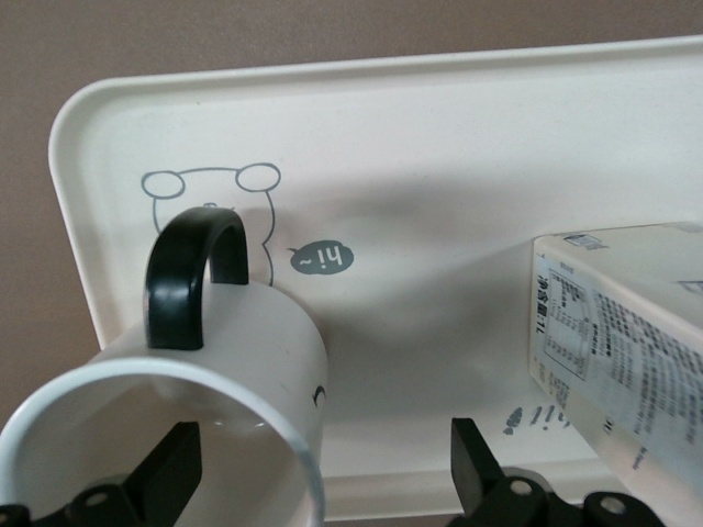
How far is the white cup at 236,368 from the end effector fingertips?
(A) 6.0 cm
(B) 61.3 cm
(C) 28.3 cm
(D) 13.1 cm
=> A
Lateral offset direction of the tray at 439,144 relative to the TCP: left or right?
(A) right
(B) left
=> A
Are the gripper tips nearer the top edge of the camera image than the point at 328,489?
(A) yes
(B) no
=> A
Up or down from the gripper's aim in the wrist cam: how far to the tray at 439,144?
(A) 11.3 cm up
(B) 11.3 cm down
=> A
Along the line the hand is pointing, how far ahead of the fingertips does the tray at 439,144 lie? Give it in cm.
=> 2.4 cm
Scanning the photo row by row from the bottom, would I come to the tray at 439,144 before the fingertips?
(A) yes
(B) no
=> B
